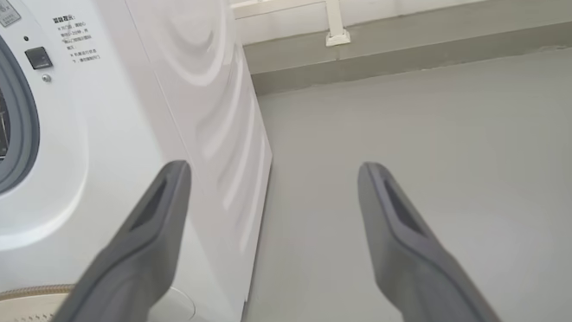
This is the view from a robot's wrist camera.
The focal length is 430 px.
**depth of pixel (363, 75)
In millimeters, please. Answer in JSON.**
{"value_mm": 1232}

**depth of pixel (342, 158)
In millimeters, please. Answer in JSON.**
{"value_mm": 952}

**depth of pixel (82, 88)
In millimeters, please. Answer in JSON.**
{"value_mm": 413}

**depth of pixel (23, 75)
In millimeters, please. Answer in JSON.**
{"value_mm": 433}

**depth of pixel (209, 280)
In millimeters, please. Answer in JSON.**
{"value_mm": 578}

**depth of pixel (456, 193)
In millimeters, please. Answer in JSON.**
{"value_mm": 796}

